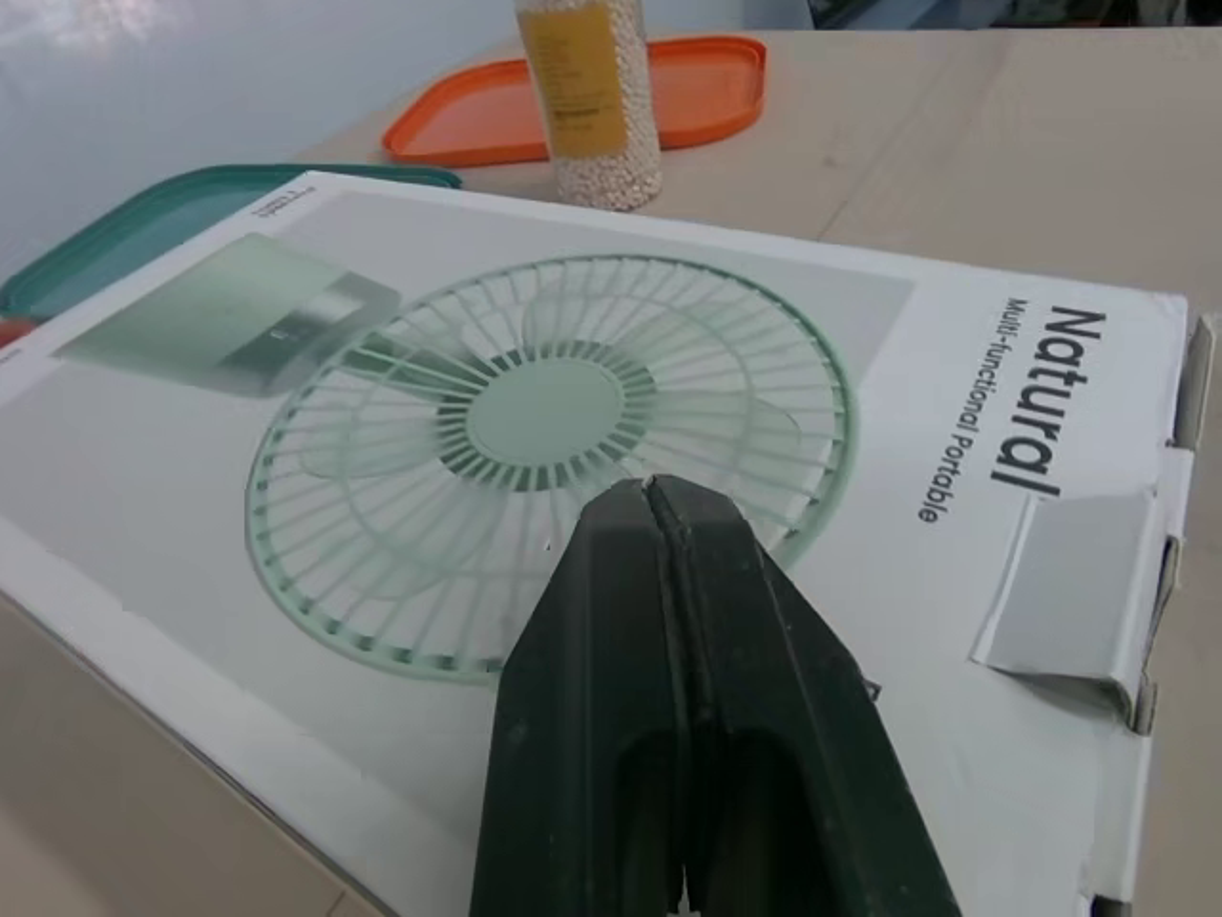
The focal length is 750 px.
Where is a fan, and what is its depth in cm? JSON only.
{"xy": [426, 476], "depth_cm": 13.3}
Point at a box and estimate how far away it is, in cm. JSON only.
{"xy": [308, 453], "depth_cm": 14.2}
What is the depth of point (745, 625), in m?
0.064
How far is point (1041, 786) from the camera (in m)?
0.085
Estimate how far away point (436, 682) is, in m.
0.099
